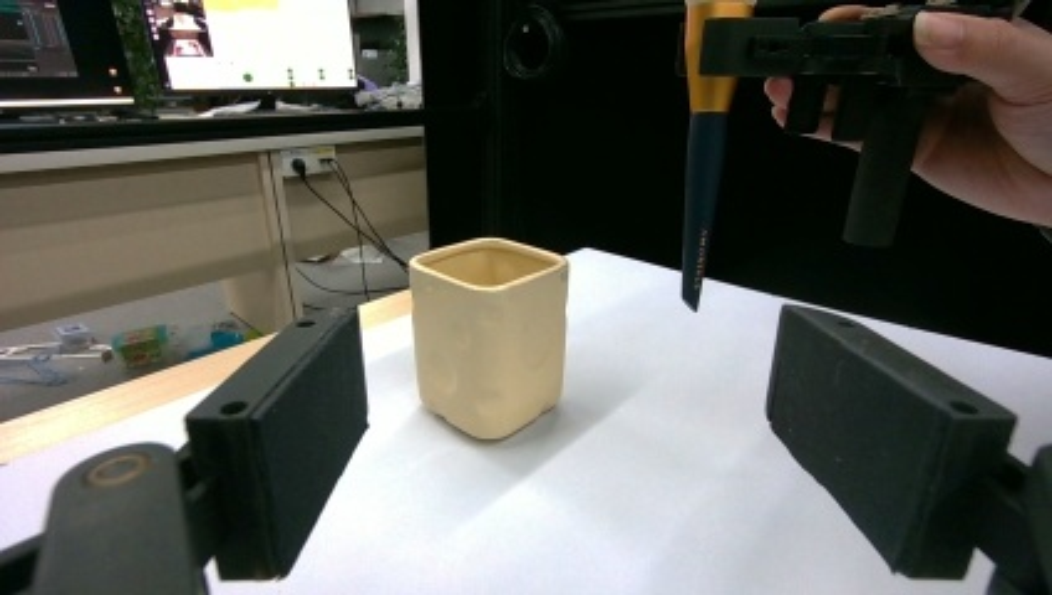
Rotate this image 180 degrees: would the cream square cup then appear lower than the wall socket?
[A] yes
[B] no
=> [B] no
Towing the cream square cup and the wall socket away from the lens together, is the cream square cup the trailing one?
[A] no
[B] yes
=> [B] yes
